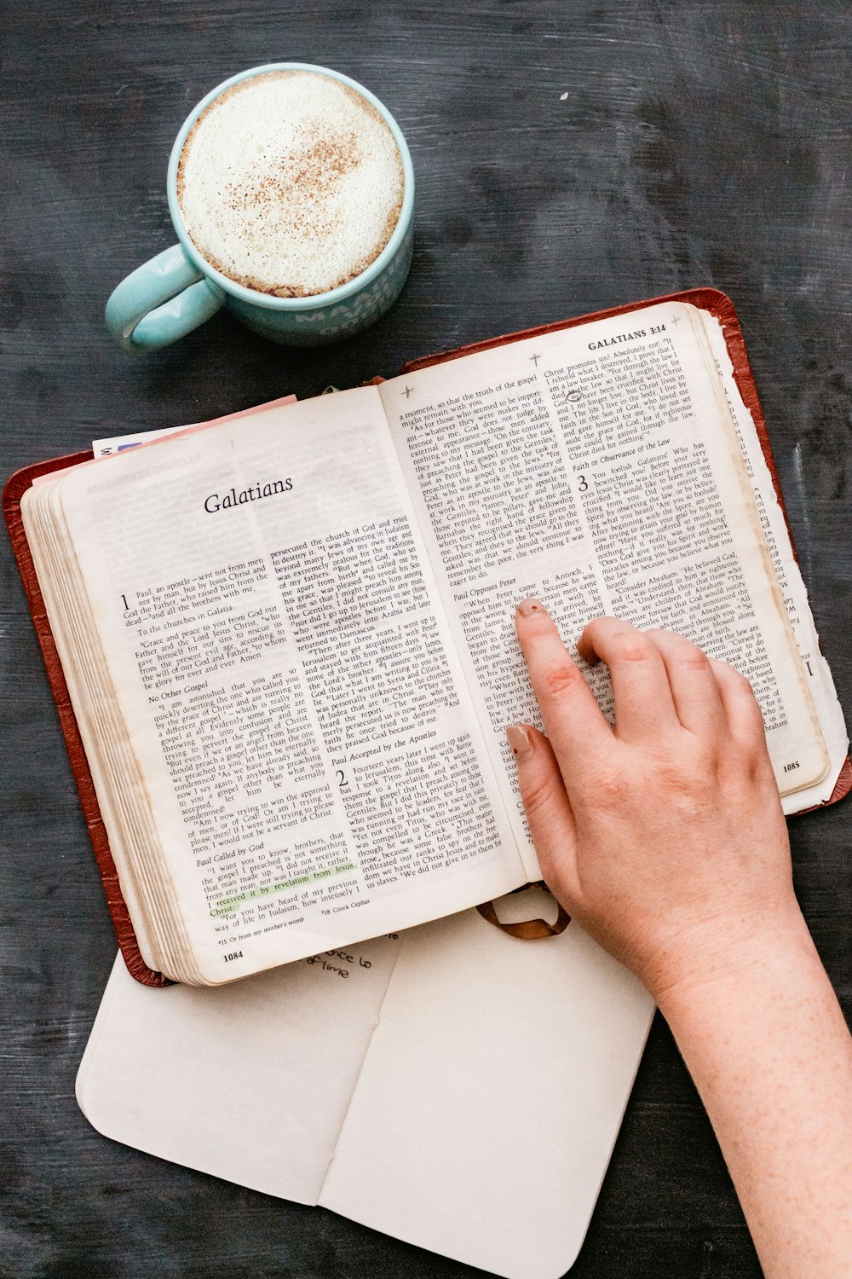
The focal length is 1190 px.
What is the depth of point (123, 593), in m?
0.475
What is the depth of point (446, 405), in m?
0.481
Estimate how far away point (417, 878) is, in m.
0.477
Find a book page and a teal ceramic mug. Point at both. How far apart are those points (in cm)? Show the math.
Book page: at (286, 685), depth: about 48.0 cm
Teal ceramic mug: at (270, 316), depth: about 42.8 cm
Offset across the image: about 13.5 cm
Depth offset = 48.0 - 42.8 = 5.2 cm
Total distance = sqrt(offset across the image^2 + depth offset^2) = sqrt(13.5^2 + 5.2^2) = 14.5 cm
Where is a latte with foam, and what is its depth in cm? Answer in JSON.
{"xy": [290, 183], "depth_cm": 41.1}
